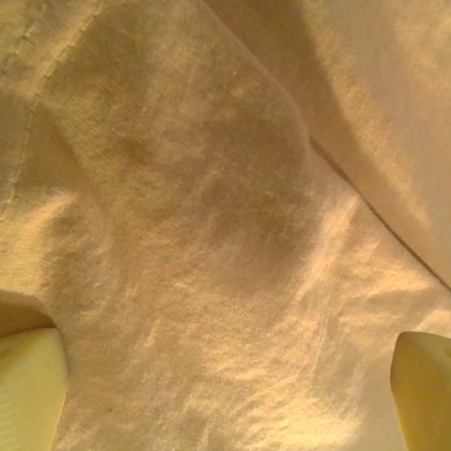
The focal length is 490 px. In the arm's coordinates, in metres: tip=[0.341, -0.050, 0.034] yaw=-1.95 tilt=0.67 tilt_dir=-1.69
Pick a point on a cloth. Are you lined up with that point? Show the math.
Cloth: at (131, 102)
Spot straight below the gripper: (181, 315)
Offset right in the image ~ -0.009 m
Offset up in the image ~ 0.048 m
Image right, in the arm's axes = (cos(yaw), sin(yaw)) = (cos(-1.95), sin(-1.95)) = (-0.370, -0.929)
Image up, in the arm's axes = (-sin(yaw), cos(yaw)) = (0.929, -0.370)
Move = offset right * image right + offset up * image up = -0.009 * (-0.370, -0.929) + 0.048 * (0.929, -0.370) = (0.048, -0.009) m
New position = tip + move = (0.341, -0.050) + (0.048, -0.009) = (0.389, -0.059) m
Length of the move = sqrt(0.048**2 + (-0.009)**2) = 0.049 m
Lined up (within 0.02 m)? 0.049 >= 0.02, so no
